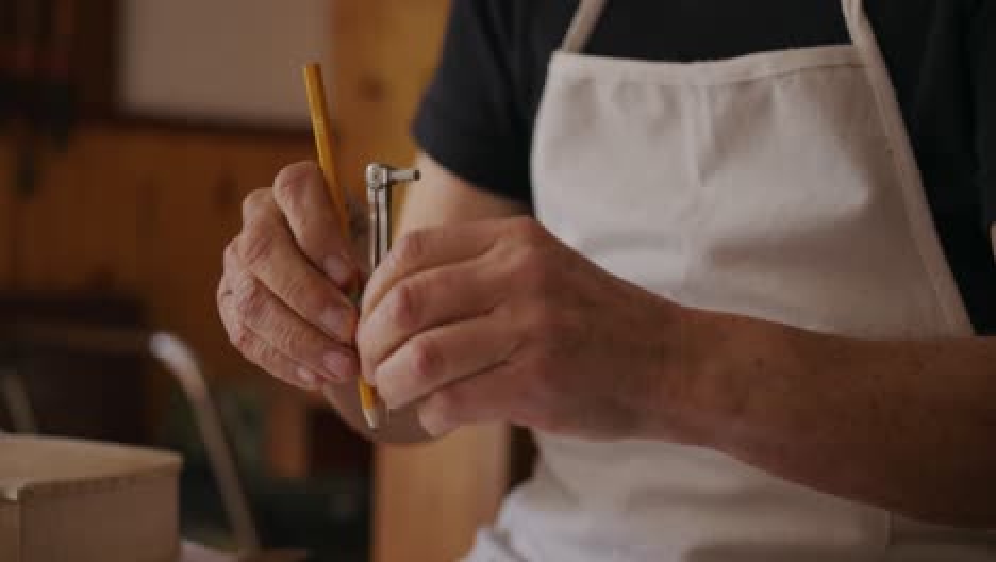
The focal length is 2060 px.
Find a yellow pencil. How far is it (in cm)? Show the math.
Pixel: (335, 199)
Edges: (313, 62), (373, 428)
Size in the image = √((373 - 313)² + (428 - 62)²) = 371 px
Real size ≈ 16.5 cm
Distance from the camera = focal length · real size / size in the image = 2060 · 16.5 / 371 = 91.6 cm
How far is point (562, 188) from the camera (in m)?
1.14
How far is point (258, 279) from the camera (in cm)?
96.5
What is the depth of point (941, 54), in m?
1.00
